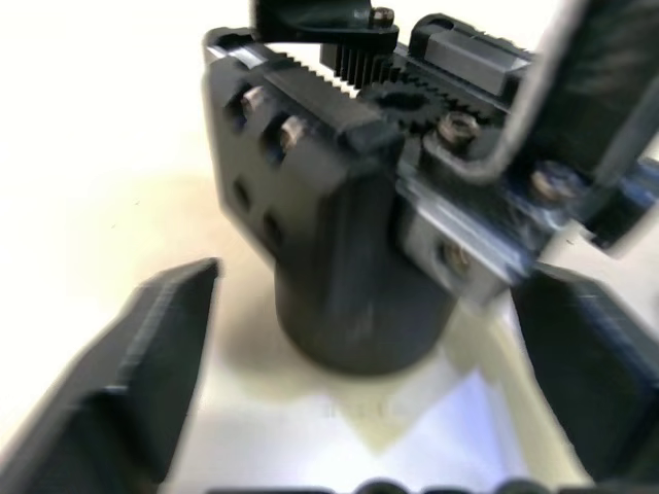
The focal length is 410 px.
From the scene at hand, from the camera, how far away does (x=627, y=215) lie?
6.2cm

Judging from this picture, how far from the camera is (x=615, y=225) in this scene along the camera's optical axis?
0.209ft

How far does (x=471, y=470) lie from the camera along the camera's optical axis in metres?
0.080

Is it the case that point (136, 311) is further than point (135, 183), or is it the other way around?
point (135, 183)

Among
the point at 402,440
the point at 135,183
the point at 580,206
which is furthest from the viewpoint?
the point at 135,183

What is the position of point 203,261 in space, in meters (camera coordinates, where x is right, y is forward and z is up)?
(-0.029, 0.096, -0.004)

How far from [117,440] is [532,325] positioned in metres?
0.077

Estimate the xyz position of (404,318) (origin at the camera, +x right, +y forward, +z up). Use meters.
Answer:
(0.015, 0.081, -0.014)

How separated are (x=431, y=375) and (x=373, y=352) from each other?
1.9 centimetres

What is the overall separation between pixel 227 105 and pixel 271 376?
58mm

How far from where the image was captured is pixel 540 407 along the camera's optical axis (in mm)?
91

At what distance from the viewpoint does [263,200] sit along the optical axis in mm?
69

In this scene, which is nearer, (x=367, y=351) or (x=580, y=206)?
(x=580, y=206)

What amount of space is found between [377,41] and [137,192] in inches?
3.43

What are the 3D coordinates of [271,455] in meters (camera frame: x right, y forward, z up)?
(-0.011, 0.079, -0.041)

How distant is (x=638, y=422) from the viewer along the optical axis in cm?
5.8

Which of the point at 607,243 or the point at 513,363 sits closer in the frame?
the point at 607,243

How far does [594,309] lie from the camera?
67mm

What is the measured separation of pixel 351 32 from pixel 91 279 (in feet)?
0.287

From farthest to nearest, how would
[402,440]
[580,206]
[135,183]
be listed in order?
[135,183] > [402,440] > [580,206]

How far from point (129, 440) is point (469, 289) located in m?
0.056

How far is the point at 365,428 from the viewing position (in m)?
0.086

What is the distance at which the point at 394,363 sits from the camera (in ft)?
0.303
